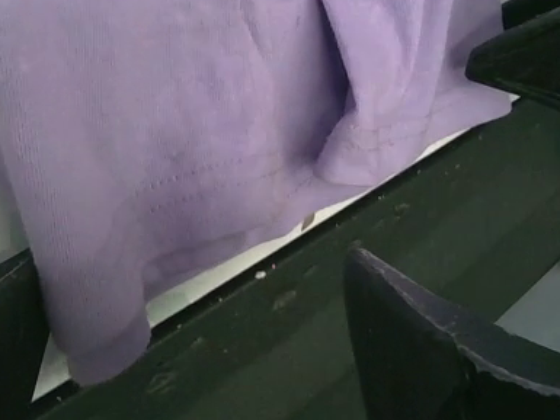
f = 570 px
Between pixel column 89, row 61 and pixel column 221, row 163, how much farther out is the latter (centimeters)?
3.0 cm
Between pixel column 21, row 353 and pixel column 136, row 148, how much farther out is the latter (centimeters)?
3.1 cm
Estimate how far pixel column 195, row 76 lies from pixel column 89, row 61 in the physical scene. (Unit: centimeters)
3.2 cm
